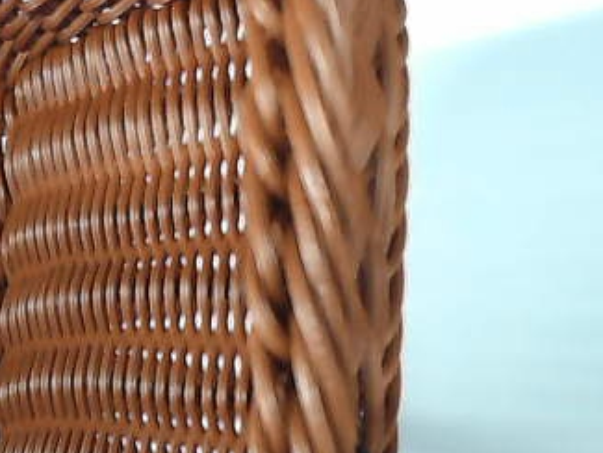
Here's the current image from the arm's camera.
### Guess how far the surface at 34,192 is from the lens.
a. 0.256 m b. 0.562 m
a.

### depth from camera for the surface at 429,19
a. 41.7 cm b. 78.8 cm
a.

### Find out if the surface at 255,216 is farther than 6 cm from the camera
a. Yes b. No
a.

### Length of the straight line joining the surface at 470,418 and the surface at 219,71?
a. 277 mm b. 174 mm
b.

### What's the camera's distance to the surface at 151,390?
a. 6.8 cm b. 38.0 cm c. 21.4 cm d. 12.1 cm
c.

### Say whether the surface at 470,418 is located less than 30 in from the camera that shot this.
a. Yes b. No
a.

